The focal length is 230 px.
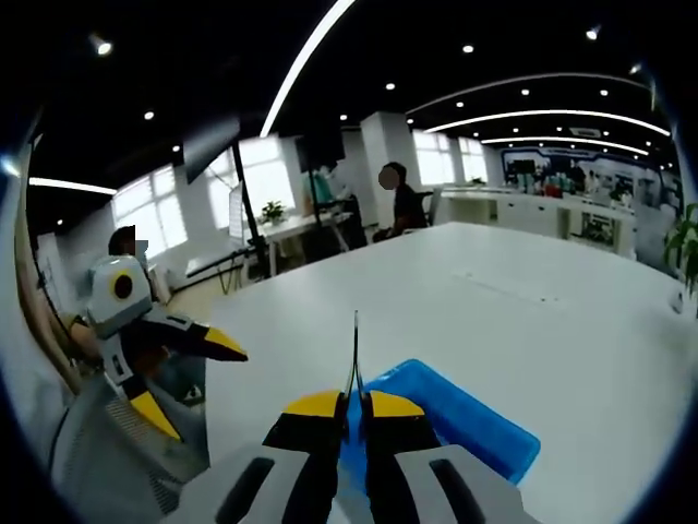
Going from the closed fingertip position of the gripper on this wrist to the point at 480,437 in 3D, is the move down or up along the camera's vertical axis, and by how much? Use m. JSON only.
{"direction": "down", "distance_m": 0.082}

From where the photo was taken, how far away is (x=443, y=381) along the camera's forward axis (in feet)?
0.627

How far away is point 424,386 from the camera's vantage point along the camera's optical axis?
0.215 meters

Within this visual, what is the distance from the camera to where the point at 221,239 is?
11.759 ft

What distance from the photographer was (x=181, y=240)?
3.236 m

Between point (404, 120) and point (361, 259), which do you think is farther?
point (404, 120)

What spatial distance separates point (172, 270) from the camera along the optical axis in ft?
10.721

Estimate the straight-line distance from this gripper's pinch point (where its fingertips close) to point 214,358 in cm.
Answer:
16.3

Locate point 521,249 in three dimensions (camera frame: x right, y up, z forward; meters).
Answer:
(0.557, 0.099, 0.603)

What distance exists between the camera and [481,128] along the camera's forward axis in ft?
13.729

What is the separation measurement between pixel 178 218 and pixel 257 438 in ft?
14.223

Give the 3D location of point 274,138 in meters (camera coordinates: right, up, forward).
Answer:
(-1.443, 2.633, 3.531)

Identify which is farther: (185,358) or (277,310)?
(185,358)

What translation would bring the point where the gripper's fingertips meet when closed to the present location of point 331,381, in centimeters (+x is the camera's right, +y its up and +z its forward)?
(-3.2, -7.5, 16.4)

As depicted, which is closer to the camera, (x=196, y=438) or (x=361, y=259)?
(x=196, y=438)

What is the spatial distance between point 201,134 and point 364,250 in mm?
869

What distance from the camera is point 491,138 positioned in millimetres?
4662

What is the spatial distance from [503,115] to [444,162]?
2057 millimetres

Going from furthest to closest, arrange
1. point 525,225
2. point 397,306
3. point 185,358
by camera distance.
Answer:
point 525,225 → point 185,358 → point 397,306

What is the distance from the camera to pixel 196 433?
0.650ft

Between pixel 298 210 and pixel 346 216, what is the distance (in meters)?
2.177

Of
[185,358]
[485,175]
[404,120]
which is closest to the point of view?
[185,358]

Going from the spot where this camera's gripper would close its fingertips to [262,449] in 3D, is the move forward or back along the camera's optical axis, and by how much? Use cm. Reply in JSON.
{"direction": "back", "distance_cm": 7.5}

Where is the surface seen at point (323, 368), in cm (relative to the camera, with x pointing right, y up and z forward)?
(-4.1, -12.9, 31.6)

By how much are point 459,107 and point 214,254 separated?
4784 mm

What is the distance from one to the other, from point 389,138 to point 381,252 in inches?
135.13

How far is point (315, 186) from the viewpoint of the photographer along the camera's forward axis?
70.74 inches
